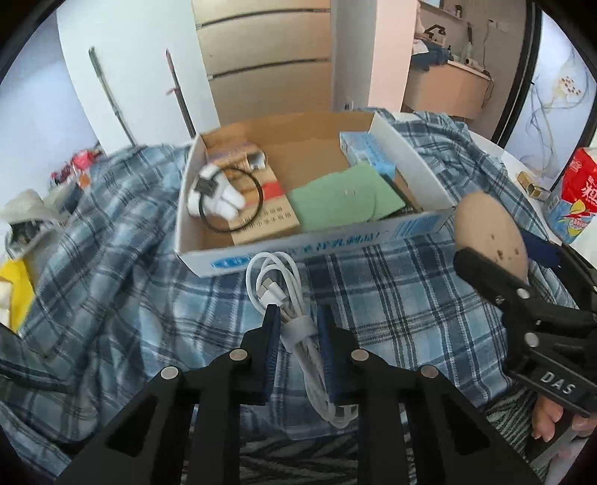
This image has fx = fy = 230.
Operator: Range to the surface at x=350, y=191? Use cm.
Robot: 20.2 centimetres
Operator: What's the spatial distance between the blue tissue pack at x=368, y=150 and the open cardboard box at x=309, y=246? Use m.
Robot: 0.143 metres
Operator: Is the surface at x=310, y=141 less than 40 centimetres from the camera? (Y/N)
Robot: Y
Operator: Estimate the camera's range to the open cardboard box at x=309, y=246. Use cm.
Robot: 17.4 centimetres
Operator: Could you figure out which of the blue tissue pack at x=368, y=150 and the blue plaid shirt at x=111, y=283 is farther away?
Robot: The blue tissue pack
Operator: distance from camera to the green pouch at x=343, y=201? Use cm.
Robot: 19.8 centimetres
